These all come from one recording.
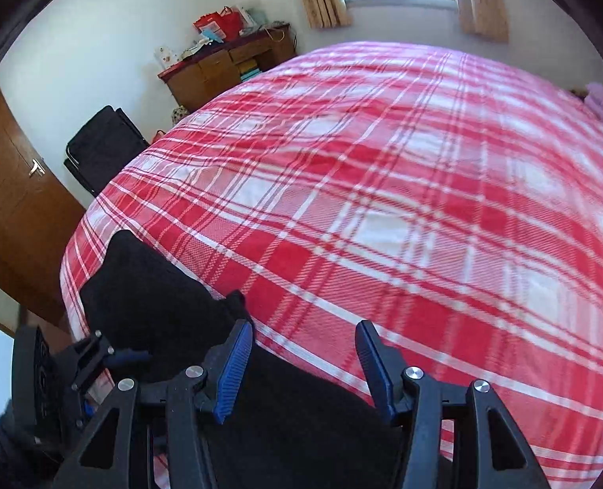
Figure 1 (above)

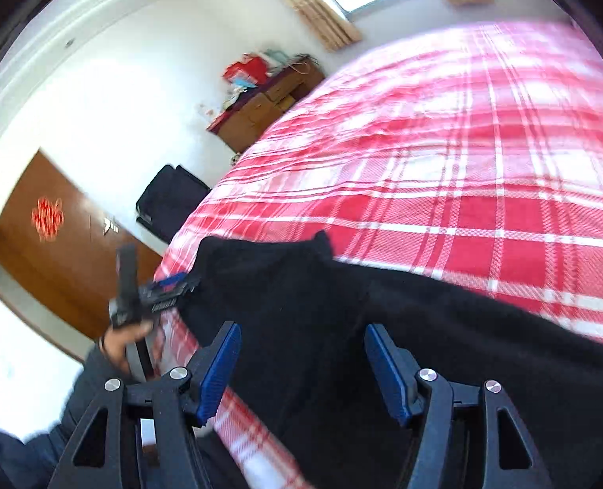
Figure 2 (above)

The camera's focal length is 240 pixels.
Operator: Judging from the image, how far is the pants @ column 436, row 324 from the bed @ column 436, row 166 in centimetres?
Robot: 16.2
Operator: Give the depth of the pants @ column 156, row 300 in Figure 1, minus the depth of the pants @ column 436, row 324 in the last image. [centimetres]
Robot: 10.2
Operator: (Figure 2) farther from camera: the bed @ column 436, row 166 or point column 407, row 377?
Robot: bed @ column 436, row 166
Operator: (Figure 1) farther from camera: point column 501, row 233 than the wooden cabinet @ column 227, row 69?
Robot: No
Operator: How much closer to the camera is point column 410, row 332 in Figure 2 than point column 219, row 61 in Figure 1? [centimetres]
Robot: 124.5
